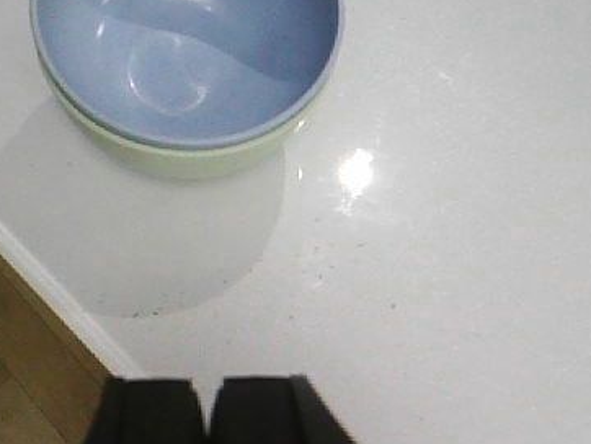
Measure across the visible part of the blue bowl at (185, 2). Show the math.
Physical size: about 13.4 cm
Edges: (31, 14), (340, 14)
Size in the image = 340 - 31 = 309 px
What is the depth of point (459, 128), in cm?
41.2
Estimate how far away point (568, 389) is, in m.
0.35
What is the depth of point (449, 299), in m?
0.37
